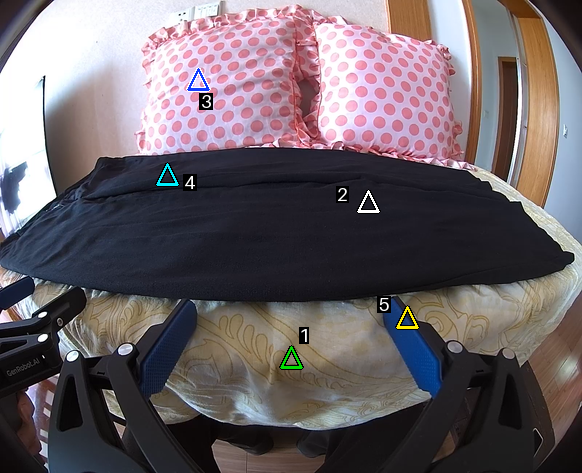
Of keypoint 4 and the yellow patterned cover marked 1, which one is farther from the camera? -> Looks like keypoint 4.
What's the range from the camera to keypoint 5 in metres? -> Keypoint 5 sits about 0.085 metres away.
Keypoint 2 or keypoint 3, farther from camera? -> Keypoint 3 is the farther one.
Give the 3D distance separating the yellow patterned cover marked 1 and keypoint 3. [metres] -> Roughly 0.592 metres.
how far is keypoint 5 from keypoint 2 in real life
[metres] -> Roughly 0.147 metres in a straight line.
